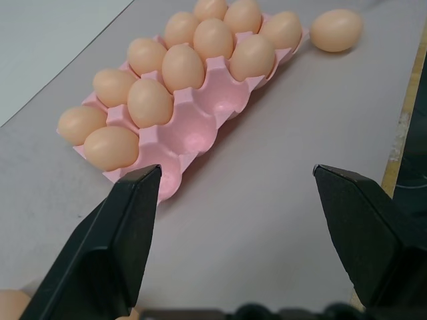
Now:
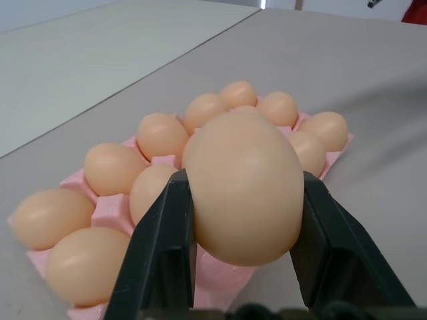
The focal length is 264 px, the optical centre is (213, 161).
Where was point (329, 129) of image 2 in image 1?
[282, 29]
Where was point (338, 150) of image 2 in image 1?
[290, 46]
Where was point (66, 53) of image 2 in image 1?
out of view
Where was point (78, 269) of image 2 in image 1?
[102, 149]
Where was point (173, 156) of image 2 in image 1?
[155, 71]
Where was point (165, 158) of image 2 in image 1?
[150, 74]
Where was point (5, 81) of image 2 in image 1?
[18, 25]
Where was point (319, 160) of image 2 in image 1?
[268, 58]
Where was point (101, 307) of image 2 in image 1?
[120, 169]
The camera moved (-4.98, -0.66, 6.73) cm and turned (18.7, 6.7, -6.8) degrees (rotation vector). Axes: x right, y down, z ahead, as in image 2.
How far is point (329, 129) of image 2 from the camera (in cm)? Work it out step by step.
In image 1: (282, 29)
Lens distortion: small
Without the rotation = (282, 29) rotated by (-18.7, -6.7, 6.8) degrees = (253, 132)
Parallax in x = 253 - 329 = -76 px
Pixels from centre = 253 - 213 = 40 px
Depth = (focal length × move right - pixels from centre × move ahead) / parallax = (264 × (-4.98) - 40 × 6.73) / (-76) = (-1314.72 - 269.2) / (-76) = -1583.92 / (-76) = 20.8 cm
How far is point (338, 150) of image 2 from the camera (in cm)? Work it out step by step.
In image 1: (290, 46)
Lens distortion: small
Without the rotation = (290, 46) rotated by (-18.7, -6.7, 6.8) degrees = (260, 147)
Parallax in x = 260 - 338 = -78 px
Pixels from centre = 260 - 213 = 47 px
Depth = (focal length × move right - pixels from centre × move ahead) / parallax = (264 × (-4.98) - 47 × 6.73) / (-78) = (-1314.72 - 316.31) / (-78) = -1631.03 / (-78) = 20.9 cm
